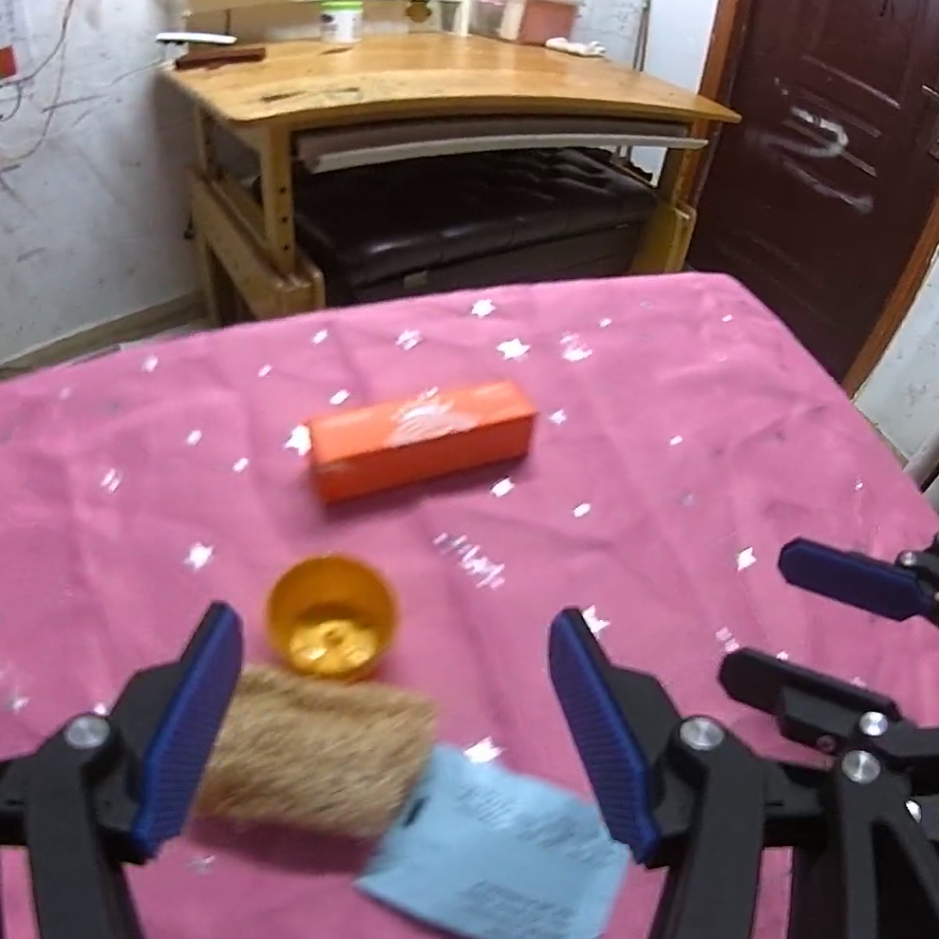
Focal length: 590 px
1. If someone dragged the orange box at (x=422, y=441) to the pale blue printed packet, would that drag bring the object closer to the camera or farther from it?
closer
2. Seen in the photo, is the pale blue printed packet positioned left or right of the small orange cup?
right
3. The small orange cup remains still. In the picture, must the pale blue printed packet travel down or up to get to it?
up
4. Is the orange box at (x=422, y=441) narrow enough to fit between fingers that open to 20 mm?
no
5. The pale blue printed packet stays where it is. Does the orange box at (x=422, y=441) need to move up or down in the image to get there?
down
